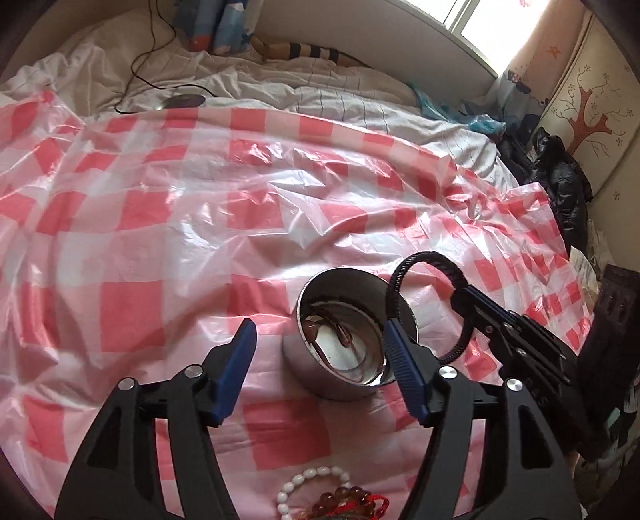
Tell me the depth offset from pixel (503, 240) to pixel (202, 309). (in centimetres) -23.8 cm
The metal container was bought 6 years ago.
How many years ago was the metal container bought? It was bought 6 years ago.
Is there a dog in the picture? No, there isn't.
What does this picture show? A robot gripper holds a black braided loop near a round metal container on a checked plastic sheet spread over a bed.
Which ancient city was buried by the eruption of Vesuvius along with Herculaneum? Pompeii
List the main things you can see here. Gripper, braided black loop, metal container, beaded bracelets, checked plastic sheet, white bedding, black cable, curtain, window.
